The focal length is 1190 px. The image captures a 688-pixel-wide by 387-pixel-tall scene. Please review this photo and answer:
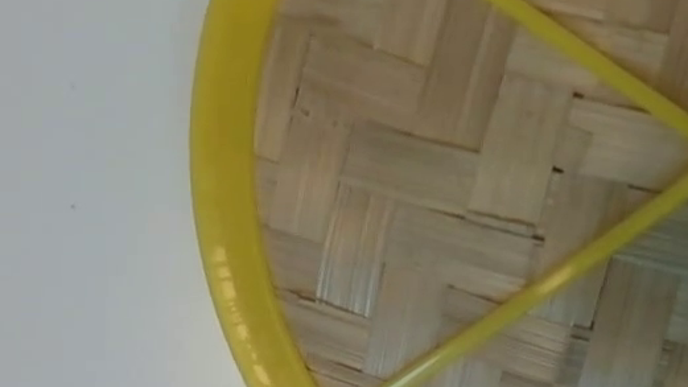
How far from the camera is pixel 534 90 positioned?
0.748ft

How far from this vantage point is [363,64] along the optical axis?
0.793 ft

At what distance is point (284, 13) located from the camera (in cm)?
25.0

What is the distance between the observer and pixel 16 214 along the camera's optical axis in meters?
0.278

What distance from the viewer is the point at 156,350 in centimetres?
27.2

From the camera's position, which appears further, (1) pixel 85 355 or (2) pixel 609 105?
(1) pixel 85 355

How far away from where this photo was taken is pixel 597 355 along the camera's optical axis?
22.6cm

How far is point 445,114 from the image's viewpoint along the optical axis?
235 mm

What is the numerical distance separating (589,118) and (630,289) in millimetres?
34

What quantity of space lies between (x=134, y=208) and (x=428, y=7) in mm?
83

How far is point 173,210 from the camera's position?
27.0cm

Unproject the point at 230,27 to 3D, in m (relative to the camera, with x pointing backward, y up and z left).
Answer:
(-0.255, 0.035, 0.024)

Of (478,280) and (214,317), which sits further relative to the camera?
(214,317)

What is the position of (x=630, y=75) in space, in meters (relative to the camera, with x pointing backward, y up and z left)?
(-0.220, 0.022, -0.054)

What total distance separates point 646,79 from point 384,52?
0.173 feet

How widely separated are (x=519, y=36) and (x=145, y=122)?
89 mm

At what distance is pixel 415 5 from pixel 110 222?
0.284 ft

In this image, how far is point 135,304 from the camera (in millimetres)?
273

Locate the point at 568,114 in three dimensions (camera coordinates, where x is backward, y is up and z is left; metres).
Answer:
(-0.226, 0.015, -0.043)

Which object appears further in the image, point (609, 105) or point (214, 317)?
point (214, 317)
